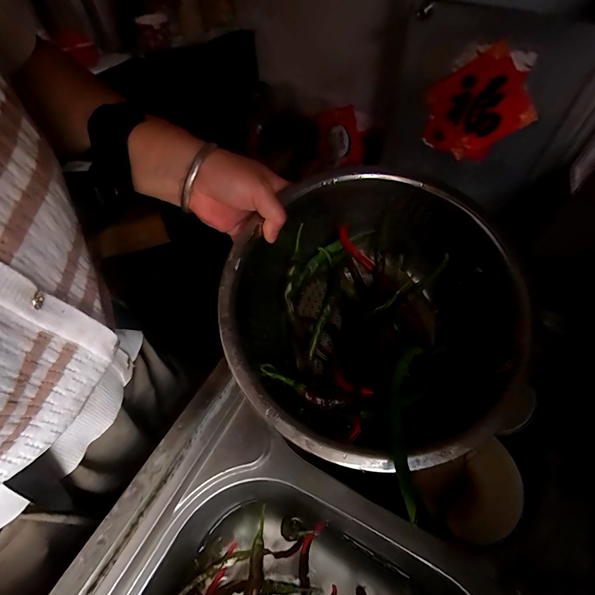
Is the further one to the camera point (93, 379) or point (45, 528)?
point (45, 528)

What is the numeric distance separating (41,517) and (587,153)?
1914 millimetres

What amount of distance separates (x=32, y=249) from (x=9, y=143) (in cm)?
5.9

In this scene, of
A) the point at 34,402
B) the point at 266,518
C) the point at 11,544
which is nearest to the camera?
the point at 34,402

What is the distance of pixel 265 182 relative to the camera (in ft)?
0.892

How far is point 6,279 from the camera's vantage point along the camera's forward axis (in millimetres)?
179

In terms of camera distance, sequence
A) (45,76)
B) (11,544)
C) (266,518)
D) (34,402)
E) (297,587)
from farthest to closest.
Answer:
1. (266,518)
2. (297,587)
3. (11,544)
4. (45,76)
5. (34,402)

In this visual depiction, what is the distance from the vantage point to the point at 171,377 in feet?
1.631

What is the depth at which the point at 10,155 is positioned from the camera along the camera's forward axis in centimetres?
18.1

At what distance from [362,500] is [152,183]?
373 millimetres

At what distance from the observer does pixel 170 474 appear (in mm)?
333

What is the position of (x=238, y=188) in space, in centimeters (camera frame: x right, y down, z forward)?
(-4.8, -8.8, 26.4)

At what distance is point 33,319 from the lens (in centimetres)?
19.8

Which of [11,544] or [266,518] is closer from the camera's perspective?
[11,544]

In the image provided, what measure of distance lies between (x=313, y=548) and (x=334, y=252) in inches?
14.72

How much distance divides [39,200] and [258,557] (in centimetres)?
43.5

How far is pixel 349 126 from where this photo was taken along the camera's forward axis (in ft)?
5.688

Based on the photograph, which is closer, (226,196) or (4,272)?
(4,272)

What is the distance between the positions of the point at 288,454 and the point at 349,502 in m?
0.079

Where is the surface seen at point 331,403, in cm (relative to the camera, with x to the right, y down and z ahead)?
(2.9, 8.8, 27.0)

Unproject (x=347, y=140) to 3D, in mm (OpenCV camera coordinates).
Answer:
(270, -842, 1739)

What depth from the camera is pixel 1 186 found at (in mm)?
176

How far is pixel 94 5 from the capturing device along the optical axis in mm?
1373
